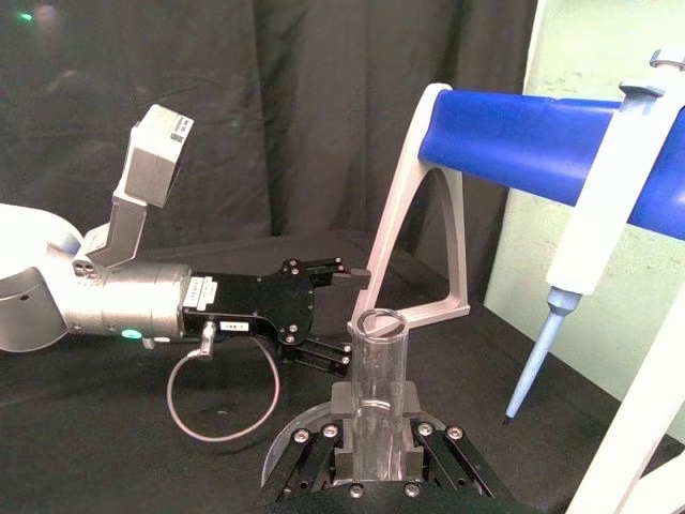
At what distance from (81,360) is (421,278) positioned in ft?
1.48

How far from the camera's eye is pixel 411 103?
771mm

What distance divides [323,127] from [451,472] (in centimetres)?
69.6

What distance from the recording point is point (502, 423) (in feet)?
1.25

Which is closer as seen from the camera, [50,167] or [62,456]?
[62,456]

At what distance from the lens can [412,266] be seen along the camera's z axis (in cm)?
68.4

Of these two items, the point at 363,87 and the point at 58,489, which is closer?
the point at 58,489

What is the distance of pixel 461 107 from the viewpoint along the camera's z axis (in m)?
0.38

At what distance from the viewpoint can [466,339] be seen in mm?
500

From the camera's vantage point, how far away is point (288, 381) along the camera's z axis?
417 mm

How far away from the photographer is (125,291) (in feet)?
0.98

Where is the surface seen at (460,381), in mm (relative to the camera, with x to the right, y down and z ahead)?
(123, 127, 432)

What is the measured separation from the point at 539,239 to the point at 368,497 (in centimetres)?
85.0

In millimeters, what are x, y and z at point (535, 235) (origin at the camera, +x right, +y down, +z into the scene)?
(393, -47, 850)

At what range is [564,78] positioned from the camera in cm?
73.1

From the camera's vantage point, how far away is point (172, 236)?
2.399ft

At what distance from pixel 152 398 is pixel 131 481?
8.7 centimetres

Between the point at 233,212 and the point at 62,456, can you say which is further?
the point at 233,212

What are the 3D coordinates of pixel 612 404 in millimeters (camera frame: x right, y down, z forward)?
(267, 144, 411)

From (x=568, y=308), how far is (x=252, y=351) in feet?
1.04

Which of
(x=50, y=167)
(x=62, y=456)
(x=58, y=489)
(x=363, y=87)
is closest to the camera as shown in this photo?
(x=58, y=489)

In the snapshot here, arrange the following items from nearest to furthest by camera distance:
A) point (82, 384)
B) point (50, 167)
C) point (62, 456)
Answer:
point (62, 456)
point (82, 384)
point (50, 167)

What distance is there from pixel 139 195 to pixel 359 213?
0.63m
